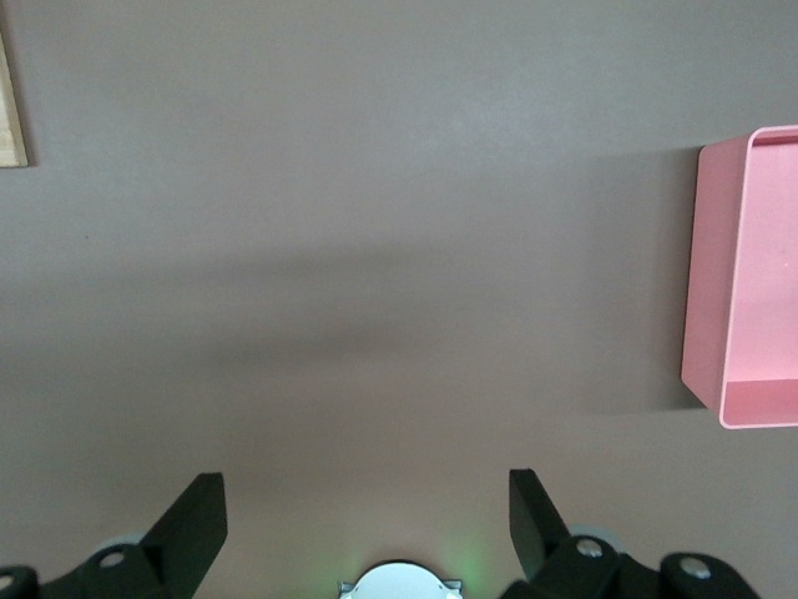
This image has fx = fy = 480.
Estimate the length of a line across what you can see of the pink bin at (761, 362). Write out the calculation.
True span ≈ 31.4 cm
Edge pixels: (740, 137), (740, 427)
Span in the image = 427 − 137 = 290 px
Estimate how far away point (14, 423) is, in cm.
67.2
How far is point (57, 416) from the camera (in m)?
0.67
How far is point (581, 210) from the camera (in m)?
0.58
